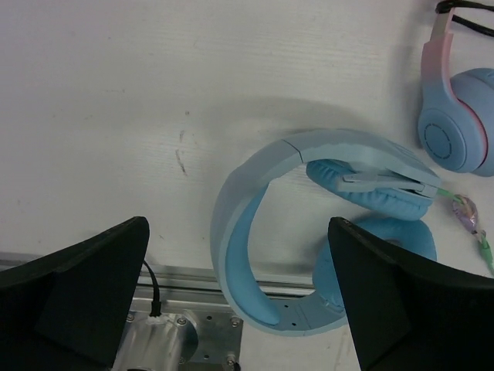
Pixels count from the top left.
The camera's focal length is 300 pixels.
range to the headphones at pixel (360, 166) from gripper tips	11.8 cm
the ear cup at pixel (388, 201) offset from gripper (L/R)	Right: 11.1 cm
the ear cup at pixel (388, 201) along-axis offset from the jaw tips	5.4 cm
